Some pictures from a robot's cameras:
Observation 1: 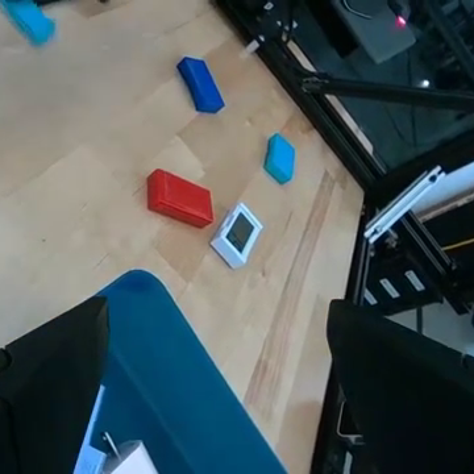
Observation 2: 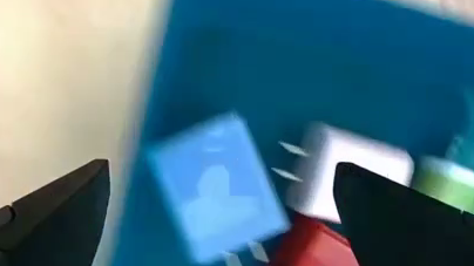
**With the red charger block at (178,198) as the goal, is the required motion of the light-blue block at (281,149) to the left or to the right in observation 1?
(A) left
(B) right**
A

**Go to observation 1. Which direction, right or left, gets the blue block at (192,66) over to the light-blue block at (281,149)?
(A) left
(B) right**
B

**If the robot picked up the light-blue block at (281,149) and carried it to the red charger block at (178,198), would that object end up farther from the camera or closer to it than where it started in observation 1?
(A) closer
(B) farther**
A

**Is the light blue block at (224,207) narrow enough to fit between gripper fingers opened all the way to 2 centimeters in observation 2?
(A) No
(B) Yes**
A

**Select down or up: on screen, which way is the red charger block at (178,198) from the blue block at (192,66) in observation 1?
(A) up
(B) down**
B

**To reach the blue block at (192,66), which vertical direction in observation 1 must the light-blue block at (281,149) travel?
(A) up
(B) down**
A

